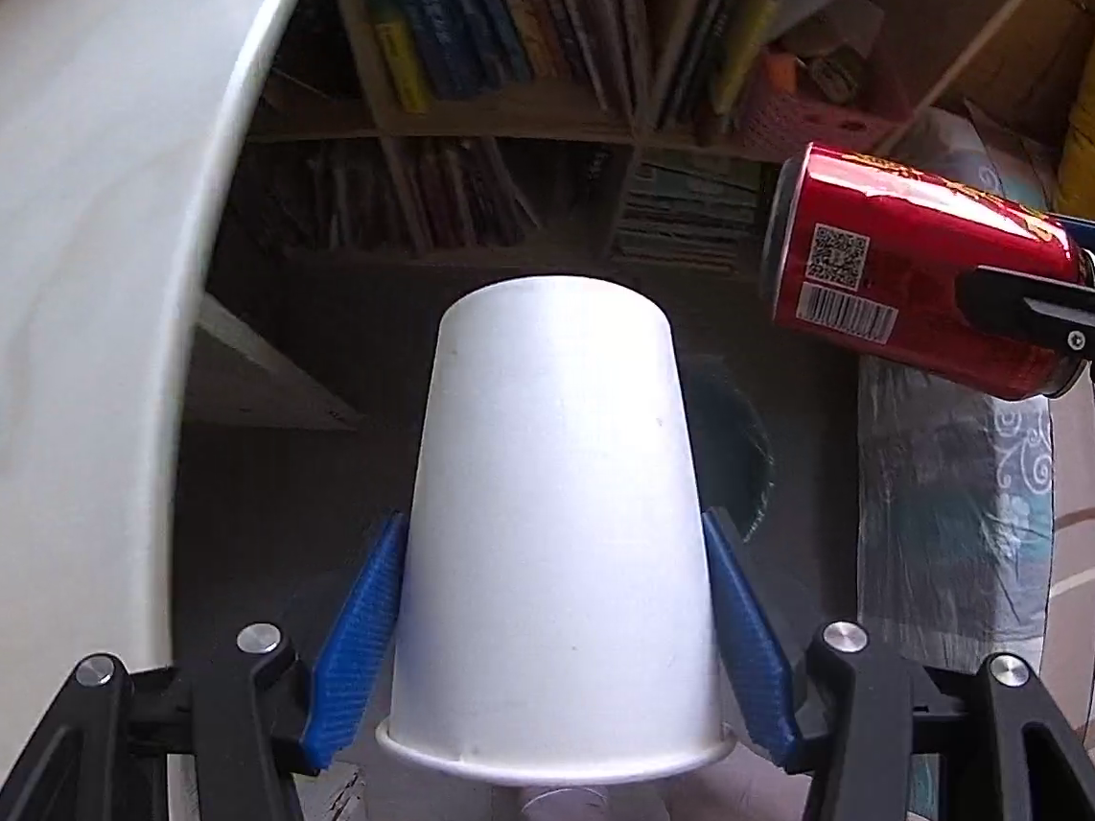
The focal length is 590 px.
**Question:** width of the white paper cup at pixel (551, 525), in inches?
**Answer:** 2.0

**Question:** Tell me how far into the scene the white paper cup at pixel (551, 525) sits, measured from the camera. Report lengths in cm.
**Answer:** 8.6

